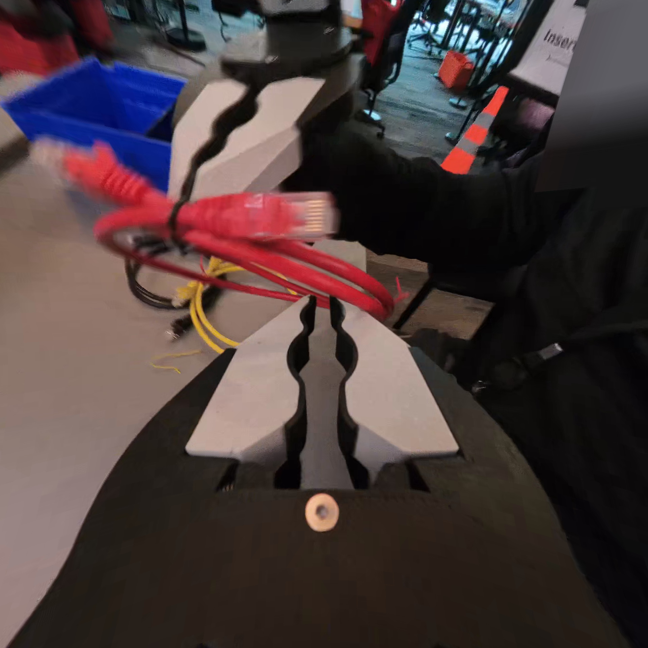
What depth would a depth sensor at the camera report for the orange cone at pixel (480,129)? Answer in cm. No need to be exact. Approx. 141cm.
So is point (192,9) further from the camera than 600cm, would you say? (Y/N) N.
Need the closer of point (7,123) and point (392,112) to the camera. Point (7,123).
Would you say point (594,505) is behind point (533,522), depth-wise, from the camera's view? (Y/N) Y.
